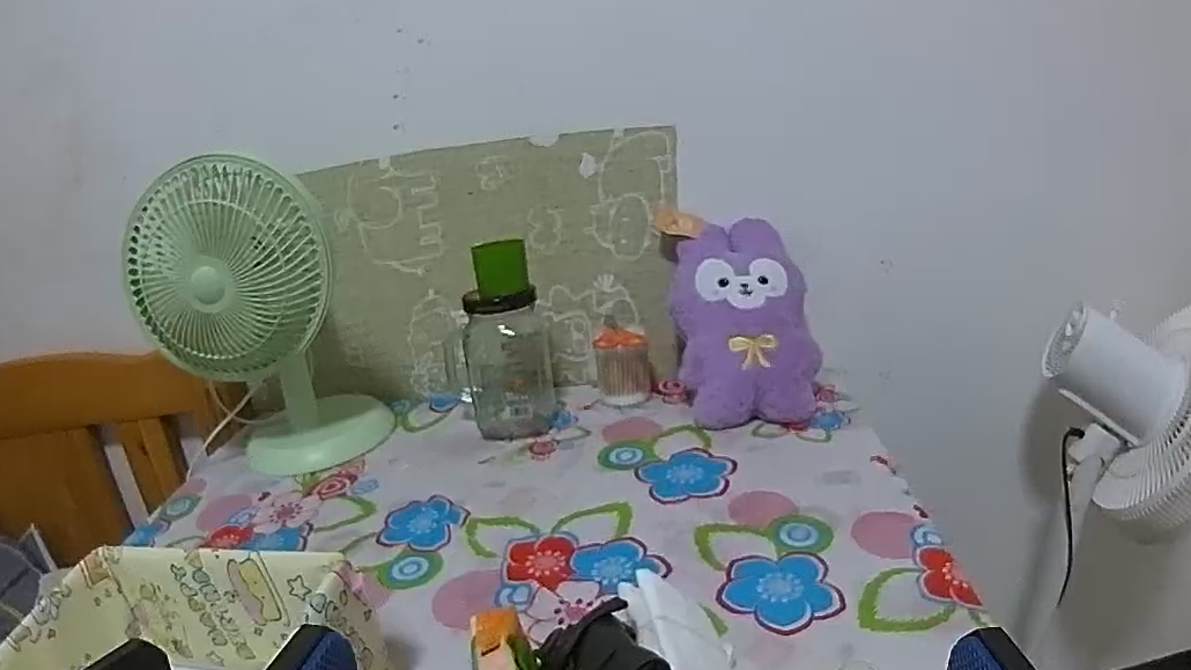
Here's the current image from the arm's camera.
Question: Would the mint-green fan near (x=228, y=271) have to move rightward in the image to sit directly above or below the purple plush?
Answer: Yes

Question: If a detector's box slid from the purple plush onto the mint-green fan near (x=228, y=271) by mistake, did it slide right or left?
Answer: Left

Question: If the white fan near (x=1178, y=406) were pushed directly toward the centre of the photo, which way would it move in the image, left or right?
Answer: Left

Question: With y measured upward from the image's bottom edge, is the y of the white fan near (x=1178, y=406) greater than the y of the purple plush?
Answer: No

